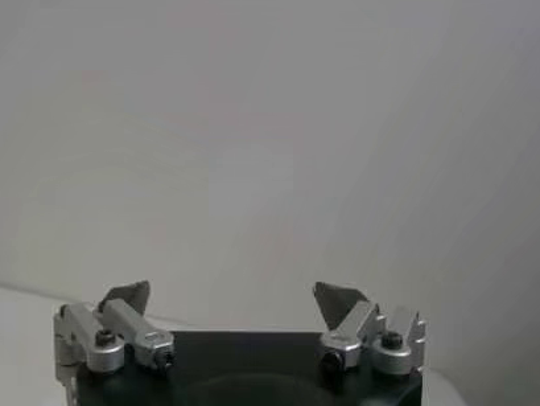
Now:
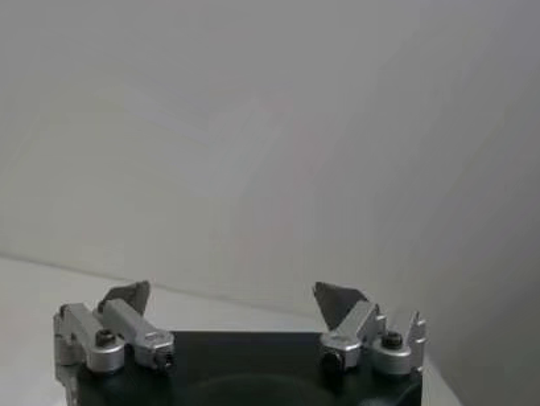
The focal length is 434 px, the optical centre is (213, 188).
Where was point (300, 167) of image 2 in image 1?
[321, 199]
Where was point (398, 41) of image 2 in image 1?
[418, 71]
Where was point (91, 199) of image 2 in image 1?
[111, 233]
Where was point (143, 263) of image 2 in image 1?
[163, 298]
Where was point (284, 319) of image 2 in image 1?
hidden
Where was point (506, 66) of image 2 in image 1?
[531, 94]
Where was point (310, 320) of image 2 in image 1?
hidden
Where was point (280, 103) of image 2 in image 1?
[299, 136]
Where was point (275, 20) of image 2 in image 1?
[292, 53]
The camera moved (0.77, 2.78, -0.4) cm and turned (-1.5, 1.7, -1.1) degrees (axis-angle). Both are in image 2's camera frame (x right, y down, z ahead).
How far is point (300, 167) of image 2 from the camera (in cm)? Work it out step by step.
Match in image 1: (321, 199)
Lens distortion: small
Without the rotation = (321, 199) rotated by (1.5, -1.7, 1.1) degrees = (307, 190)
Parallax in y = 190 - 167 = 23 px
Pixels from centre = 190 - 188 = 2 px
Depth = (focal length · move down - pixels from centre · move ahead) / parallax = (434 · 2.78 - 2 · (-0.4)) / 23 = (1206.52 - (-0.8)) / 23 = 1207.32 / 23 = 52.5 cm
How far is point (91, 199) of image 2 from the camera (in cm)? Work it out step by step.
Match in image 1: (111, 233)
Lens distortion: small
Without the rotation = (111, 233) rotated by (1.5, -1.7, 1.1) degrees = (97, 220)
Parallax in y = 220 - 199 = 21 px
Pixels from centre = 220 - 188 = 32 px
Depth = (focal length · move down - pixels from centre · move ahead) / parallax = (434 · 2.78 - 32 · (-0.4)) / 21 = (1206.52 - (-12.8)) / 21 = 1219.32 / 21 = 58.1 cm
